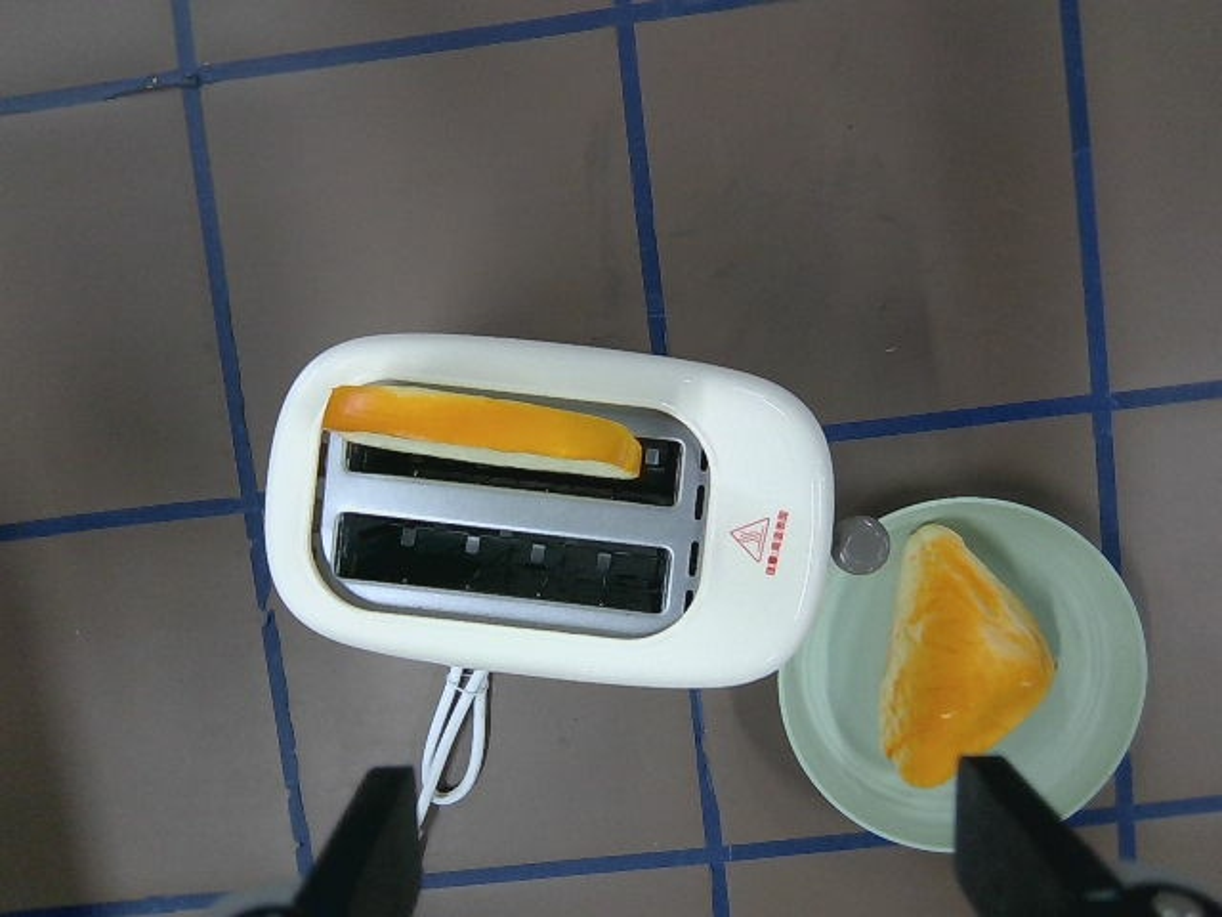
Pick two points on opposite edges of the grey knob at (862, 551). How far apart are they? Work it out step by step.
Real size ~ 2.4 cm
Edge pixels: (862, 516), (862, 574)
Size in the image = 574 - 516 = 58 px
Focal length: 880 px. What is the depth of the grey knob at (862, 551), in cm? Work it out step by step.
Depth = focal length * real size / size in the image = 880 * 2.4 / 58 = 36.4 cm
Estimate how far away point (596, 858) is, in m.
0.53
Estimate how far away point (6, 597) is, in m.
0.52
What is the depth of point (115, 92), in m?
0.49
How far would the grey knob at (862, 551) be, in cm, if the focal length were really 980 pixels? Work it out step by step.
Depth = focal length * real size / size in the image = 980 * 2.4 / 58 = 40.6 cm
